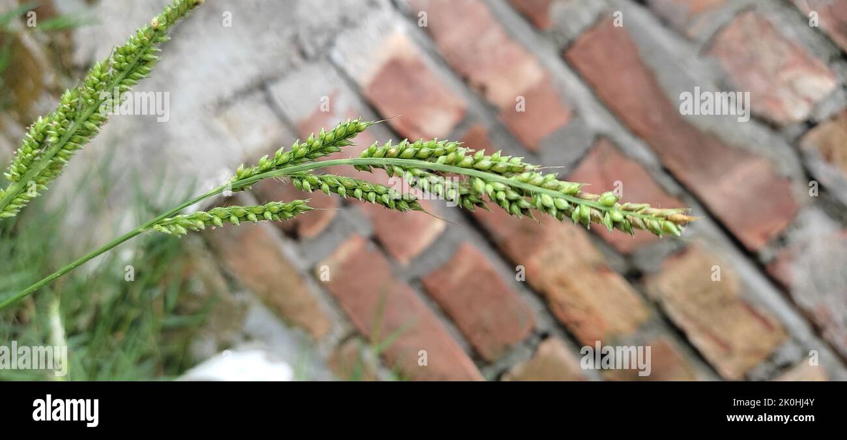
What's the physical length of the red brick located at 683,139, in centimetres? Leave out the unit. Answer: 22.0
